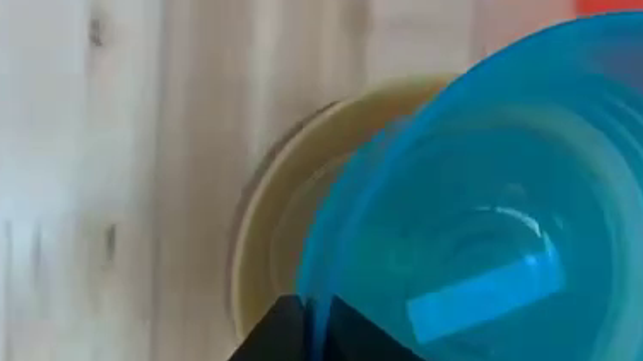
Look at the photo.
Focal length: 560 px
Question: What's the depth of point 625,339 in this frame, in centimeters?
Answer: 15.1 centimeters, roughly.

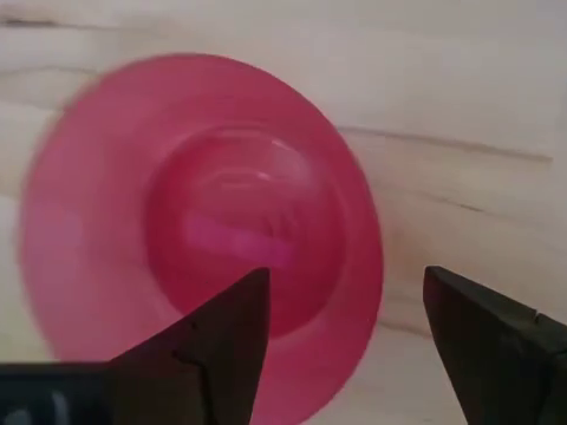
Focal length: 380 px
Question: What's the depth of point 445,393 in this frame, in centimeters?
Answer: 14.1 centimeters, roughly.

